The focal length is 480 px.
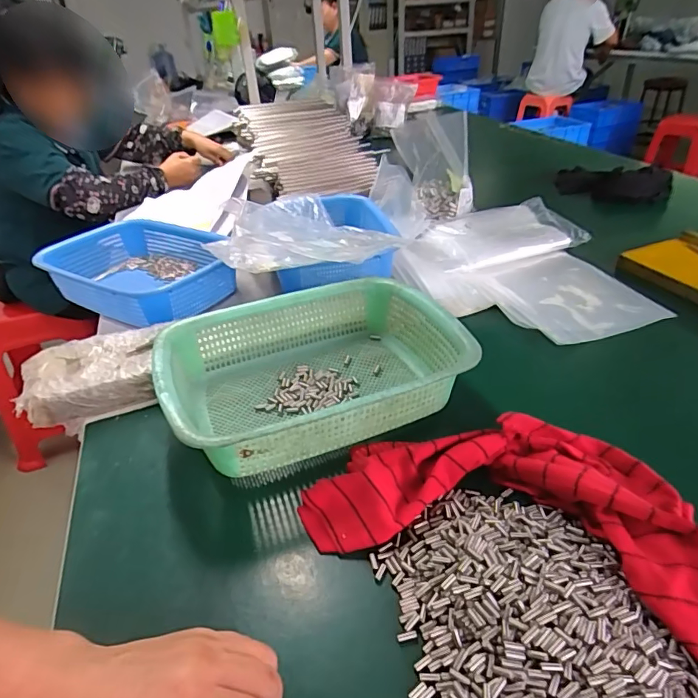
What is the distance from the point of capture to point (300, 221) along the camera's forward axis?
85.0cm

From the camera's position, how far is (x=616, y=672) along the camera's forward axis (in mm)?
278

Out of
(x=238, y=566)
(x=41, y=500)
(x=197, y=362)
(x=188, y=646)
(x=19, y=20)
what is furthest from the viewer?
(x=41, y=500)

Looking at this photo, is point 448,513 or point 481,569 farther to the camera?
point 448,513

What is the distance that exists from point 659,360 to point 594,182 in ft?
1.99

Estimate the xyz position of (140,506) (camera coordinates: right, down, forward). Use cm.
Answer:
(-18.6, 14.2, 42.6)

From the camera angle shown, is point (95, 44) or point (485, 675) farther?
point (95, 44)

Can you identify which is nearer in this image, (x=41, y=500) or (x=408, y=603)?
(x=408, y=603)

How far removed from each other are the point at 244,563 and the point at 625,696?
10.65 inches

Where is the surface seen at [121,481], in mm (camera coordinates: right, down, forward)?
(-215, 126, 452)

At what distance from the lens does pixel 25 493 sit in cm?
149.8

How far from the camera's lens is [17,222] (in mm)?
1128

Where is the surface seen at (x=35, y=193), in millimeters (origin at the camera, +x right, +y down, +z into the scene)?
(-685, -340, 1067)

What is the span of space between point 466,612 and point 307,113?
48.73 inches

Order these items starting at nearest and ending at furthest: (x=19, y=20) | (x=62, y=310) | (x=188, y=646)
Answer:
(x=188, y=646), (x=19, y=20), (x=62, y=310)

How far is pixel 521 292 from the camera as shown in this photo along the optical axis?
27.87 inches

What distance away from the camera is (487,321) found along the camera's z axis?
0.66m

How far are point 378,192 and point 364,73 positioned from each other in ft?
2.65

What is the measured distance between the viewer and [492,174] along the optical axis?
1.68 metres

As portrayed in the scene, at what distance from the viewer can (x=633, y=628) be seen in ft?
0.97

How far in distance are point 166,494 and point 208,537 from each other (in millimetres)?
62

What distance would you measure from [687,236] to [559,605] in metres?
0.70

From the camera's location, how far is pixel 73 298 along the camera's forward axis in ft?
2.39
